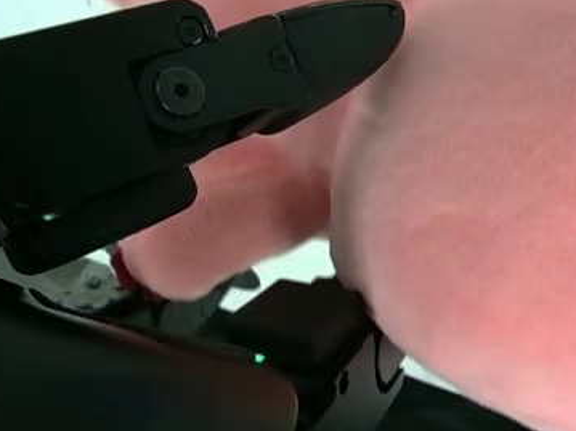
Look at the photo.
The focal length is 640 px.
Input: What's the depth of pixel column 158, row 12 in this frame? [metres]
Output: 0.084 m
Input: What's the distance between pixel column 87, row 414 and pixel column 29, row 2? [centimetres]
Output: 22.5 cm
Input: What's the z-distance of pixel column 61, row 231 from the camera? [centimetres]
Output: 7.8 cm
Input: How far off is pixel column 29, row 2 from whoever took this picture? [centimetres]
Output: 24.7 cm
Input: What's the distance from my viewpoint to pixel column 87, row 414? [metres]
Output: 0.062 m
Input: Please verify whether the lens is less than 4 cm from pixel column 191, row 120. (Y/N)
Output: N
